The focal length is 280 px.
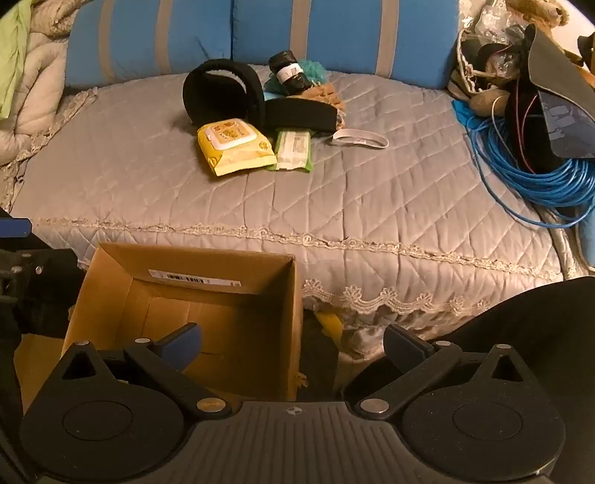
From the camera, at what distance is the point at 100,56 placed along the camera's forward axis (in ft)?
1.635

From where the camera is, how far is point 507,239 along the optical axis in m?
0.320

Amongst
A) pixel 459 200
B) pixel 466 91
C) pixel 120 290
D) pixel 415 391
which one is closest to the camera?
pixel 415 391

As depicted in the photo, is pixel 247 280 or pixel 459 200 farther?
pixel 459 200

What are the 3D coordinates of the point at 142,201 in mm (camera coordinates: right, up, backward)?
(-214, 79, -345)

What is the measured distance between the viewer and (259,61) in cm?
58.4

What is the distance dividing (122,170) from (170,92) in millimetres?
293

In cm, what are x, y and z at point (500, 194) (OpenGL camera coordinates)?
(34.2, 10.5, -36.2)

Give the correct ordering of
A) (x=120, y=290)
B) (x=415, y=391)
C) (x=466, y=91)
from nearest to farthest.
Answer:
1. (x=415, y=391)
2. (x=120, y=290)
3. (x=466, y=91)

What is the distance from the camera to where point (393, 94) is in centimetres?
49.6

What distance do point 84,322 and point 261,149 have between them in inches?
12.09

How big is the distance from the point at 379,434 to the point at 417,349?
6.3 centimetres

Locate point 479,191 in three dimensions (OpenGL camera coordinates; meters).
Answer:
(0.292, 0.104, -0.360)

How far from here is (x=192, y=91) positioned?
1.154ft

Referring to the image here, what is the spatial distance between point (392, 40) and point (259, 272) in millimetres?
621

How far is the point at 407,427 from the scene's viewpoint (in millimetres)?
50

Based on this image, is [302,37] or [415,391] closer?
[415,391]

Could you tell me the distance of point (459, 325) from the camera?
353 millimetres

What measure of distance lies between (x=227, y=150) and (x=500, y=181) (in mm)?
452

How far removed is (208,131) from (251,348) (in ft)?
1.038

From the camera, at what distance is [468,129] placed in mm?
461

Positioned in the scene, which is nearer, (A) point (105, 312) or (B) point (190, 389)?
(B) point (190, 389)

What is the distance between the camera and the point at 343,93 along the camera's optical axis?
0.503 metres
